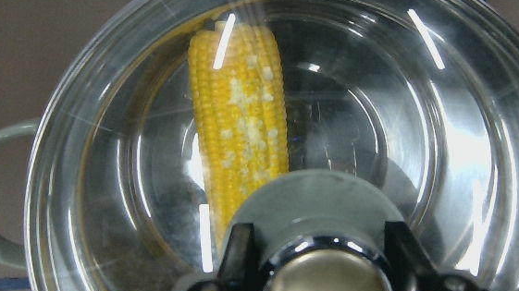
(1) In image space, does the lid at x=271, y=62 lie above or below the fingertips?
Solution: above
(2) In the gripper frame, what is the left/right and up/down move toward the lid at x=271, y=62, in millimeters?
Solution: left: 20mm / up: 64mm
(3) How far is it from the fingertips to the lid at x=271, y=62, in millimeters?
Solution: 105mm
